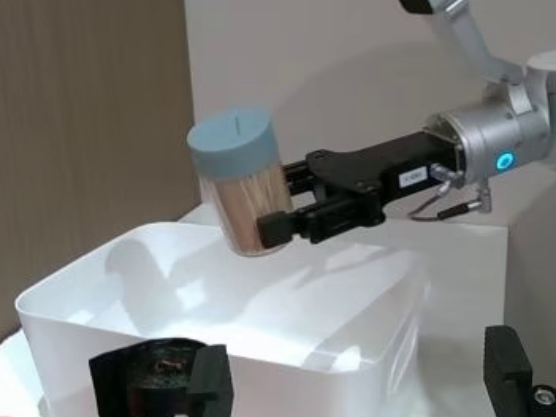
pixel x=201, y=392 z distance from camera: 7 in
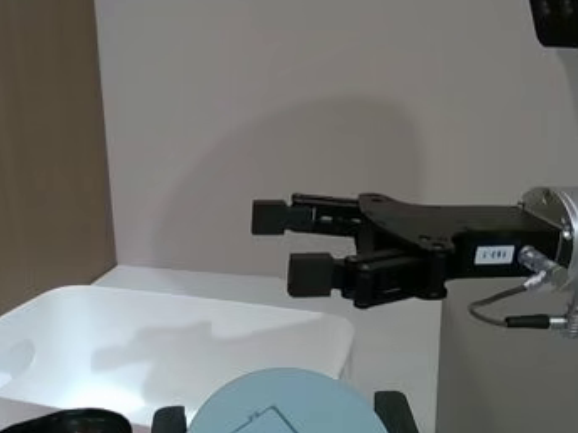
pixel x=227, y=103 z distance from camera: 36 in
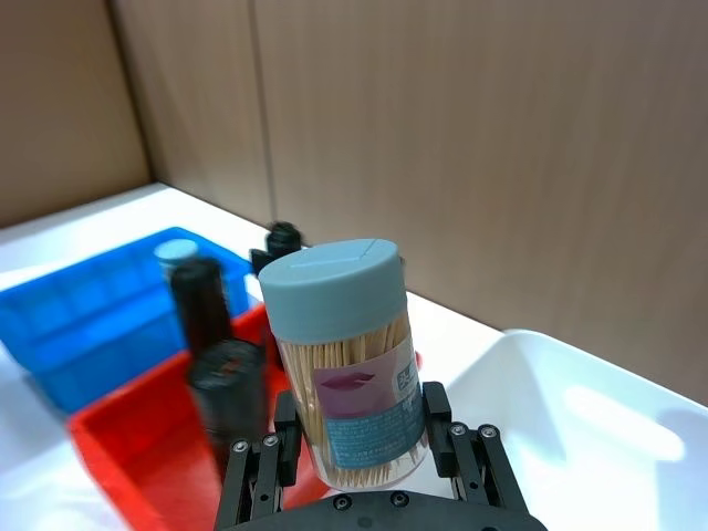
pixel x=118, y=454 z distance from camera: 14 in
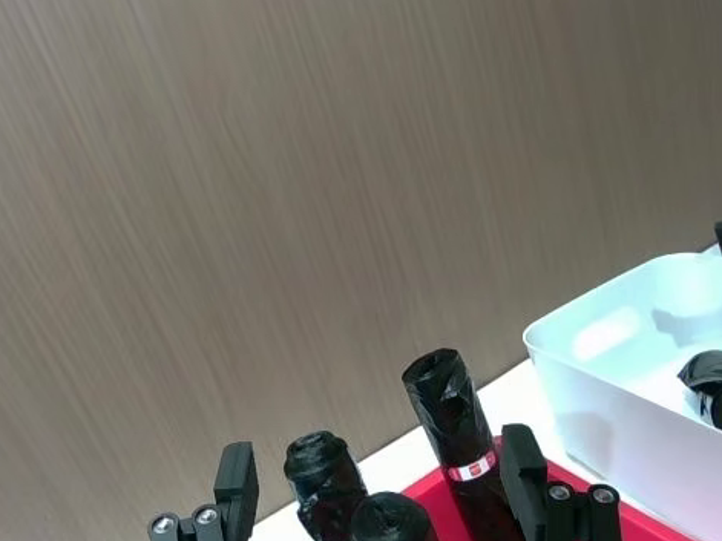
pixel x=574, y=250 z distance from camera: 28 in
